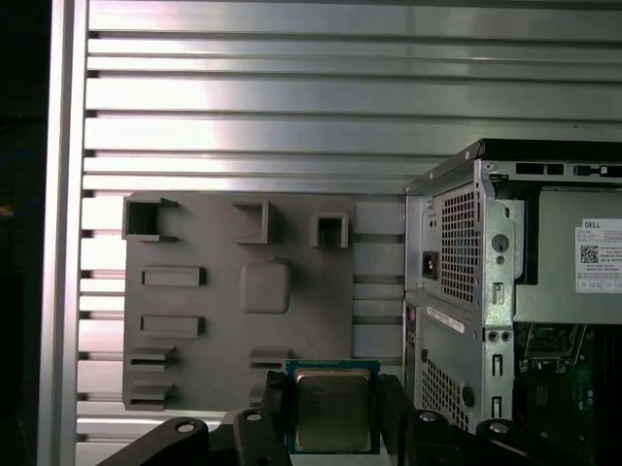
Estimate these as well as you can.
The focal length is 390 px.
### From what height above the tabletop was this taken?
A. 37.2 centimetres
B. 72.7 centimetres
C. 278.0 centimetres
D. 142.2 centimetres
A

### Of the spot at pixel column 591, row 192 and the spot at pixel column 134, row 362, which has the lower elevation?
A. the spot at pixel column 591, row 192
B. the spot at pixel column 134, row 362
B

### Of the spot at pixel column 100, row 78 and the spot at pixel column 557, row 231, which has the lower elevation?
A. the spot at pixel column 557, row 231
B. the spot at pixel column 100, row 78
B

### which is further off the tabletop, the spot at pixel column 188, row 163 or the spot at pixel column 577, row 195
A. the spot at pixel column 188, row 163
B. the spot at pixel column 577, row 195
B

